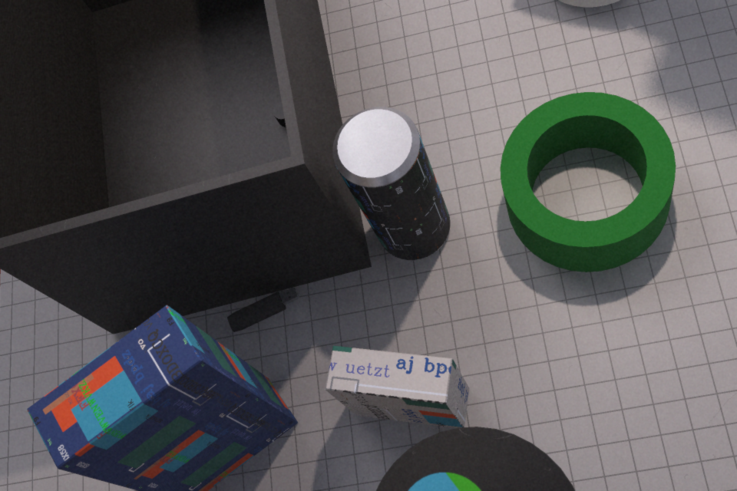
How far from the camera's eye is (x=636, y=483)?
1.921 ft

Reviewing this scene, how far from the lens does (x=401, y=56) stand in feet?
2.409

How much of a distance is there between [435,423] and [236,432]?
12.9cm

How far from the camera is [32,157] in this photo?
2.083 feet

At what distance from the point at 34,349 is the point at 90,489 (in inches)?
4.70

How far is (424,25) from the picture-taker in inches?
29.11

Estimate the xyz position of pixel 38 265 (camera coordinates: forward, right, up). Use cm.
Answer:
(57.6, -20.0, -1.2)

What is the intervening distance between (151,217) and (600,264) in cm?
29.1

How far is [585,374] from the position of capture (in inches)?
24.26

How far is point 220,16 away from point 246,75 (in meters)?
0.065

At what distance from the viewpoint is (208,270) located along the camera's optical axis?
629 millimetres

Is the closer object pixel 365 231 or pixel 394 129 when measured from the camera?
pixel 394 129

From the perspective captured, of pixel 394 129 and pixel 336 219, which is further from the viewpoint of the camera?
pixel 336 219

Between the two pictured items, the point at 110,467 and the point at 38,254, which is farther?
the point at 38,254

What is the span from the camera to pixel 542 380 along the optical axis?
621 millimetres

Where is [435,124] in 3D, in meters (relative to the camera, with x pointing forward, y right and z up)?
(0.706, 0.050, 0.090)

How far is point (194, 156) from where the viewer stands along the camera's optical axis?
2.427ft
